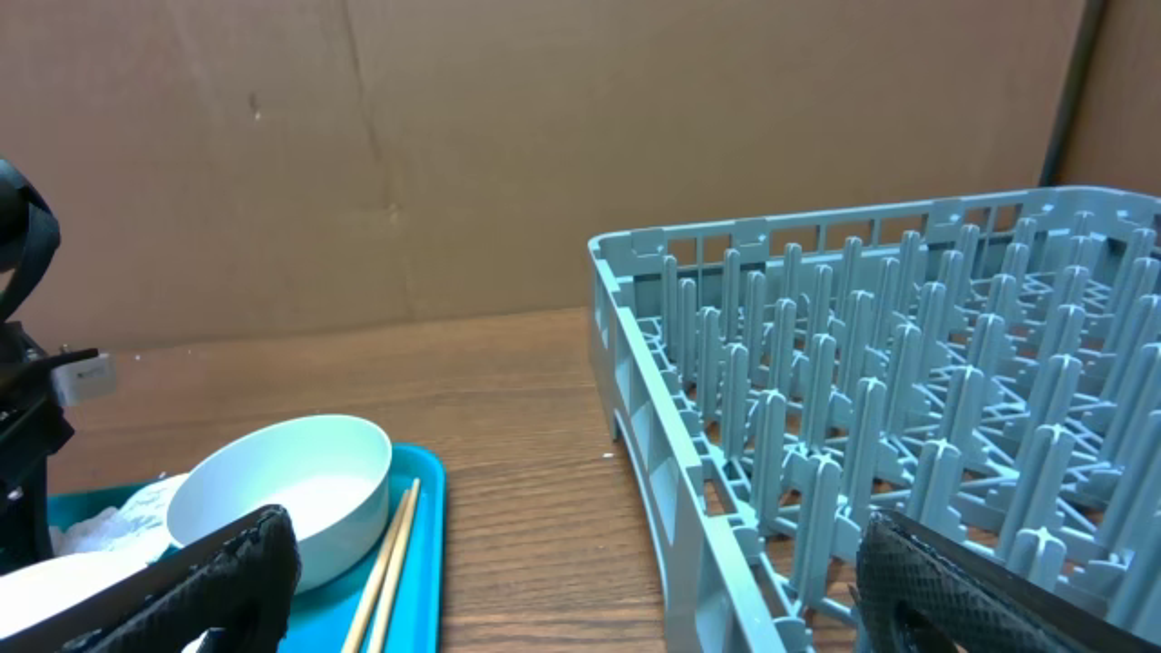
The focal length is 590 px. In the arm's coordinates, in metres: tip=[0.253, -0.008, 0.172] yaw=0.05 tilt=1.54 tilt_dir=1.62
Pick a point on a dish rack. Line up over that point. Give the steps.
Dish rack: pixel (831, 425)
Going straight down, the gripper lands: below the image
Error right in the image ~ 0.157 m
Error up in the image ~ 0.252 m
Image right, in the arm's axes = (cos(yaw), sin(yaw)) = (cos(0.05), sin(0.05)) = (0.999, 0.050)
Image up, in the arm's axes = (-sin(yaw), cos(yaw)) = (-0.050, 0.999)
Move = error right * image right + error up * image up = 0.157 * (0.999, 0.050) + 0.252 * (-0.050, 0.999) = (0.144, 0.260) m
Goal = tip + move = (0.253, -0.008) + (0.144, 0.260) = (0.397, 0.252) m
Distance to move = sqrt(0.144**2 + 0.260**2) = 0.297 m
Lined up before the move (within 0.02 m)? 0.297 >= 0.02, so no
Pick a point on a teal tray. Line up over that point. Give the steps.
Teal tray: pixel (323, 606)
Going straight down, the gripper lands: below the image
Error right in the image ~ -0.148 m
Error up in the image ~ 0.140 m
Image right, in the arm's axes = (cos(yaw), sin(yaw)) = (cos(0.05), sin(0.05)) = (0.999, 0.050)
Image up, in the arm's axes = (-sin(yaw), cos(yaw)) = (-0.050, 0.999)
Move = error right * image right + error up * image up = -0.148 * (0.999, 0.050) + 0.140 * (-0.050, 0.999) = (-0.155, 0.132) m
Goal = tip + move = (0.253, -0.008) + (-0.155, 0.132) = (0.098, 0.124) m
Distance to move = sqrt((-0.155)**2 + 0.132**2) = 0.204 m
Lined up before the move (within 0.02 m)? 0.204 >= 0.02, so no
